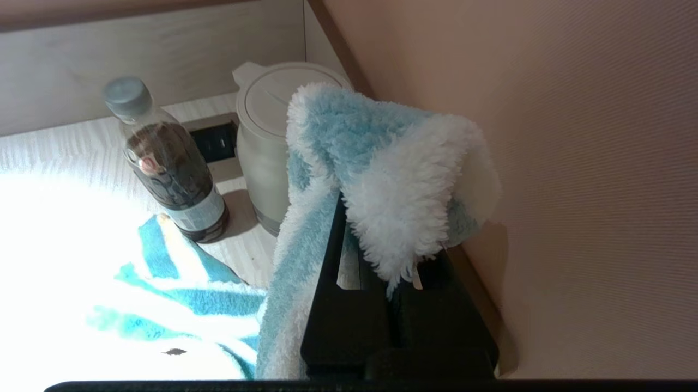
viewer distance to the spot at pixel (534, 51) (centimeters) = 18.5
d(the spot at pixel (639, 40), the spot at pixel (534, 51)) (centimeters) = 5.1
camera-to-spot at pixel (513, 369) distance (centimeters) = 28.2
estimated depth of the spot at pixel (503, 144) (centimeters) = 22.7
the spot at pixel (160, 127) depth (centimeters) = 30.6
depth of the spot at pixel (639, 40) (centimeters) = 13.9
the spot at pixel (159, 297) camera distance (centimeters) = 40.4
